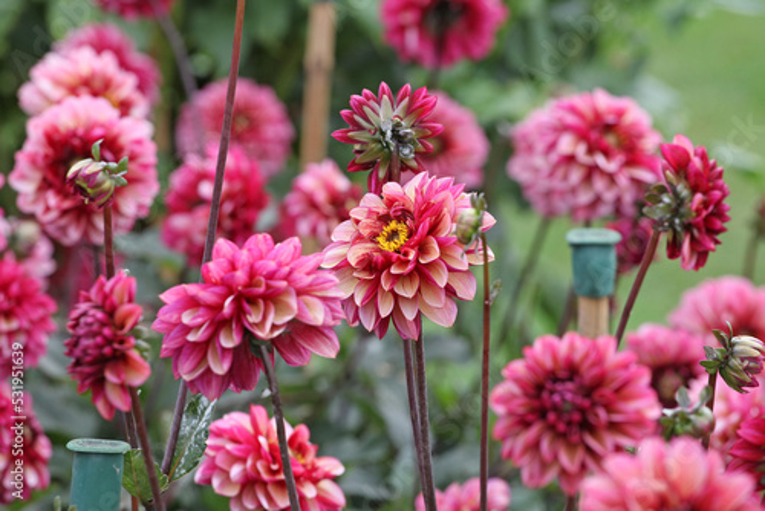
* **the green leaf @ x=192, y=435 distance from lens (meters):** 0.839
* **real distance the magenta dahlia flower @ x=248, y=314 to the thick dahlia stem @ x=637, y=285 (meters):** 0.264
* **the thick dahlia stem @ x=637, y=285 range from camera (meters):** 0.866
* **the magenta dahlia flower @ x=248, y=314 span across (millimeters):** 106
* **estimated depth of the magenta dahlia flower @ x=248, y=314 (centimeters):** 74.9
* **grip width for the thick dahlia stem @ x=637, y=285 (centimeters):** 0.5
